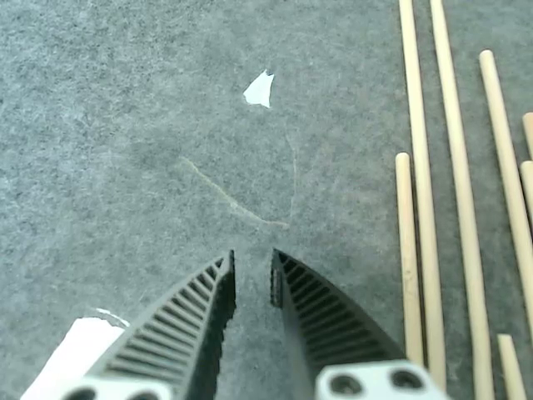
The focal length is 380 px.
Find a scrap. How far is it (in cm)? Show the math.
Pixel: (261, 88)
Endpoints: (248, 86), (270, 89)
Apparent size = sqrt((270 - 248)^2 + (89 - 86)^2) = 22 px
Actual size ≈ 1.1 cm
Depth = focal length * actual size / apparent size = 380 * 1.1 / 22 = 19.0 cm
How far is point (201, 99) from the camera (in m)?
0.178
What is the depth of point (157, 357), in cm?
8.3
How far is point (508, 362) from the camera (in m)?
0.138
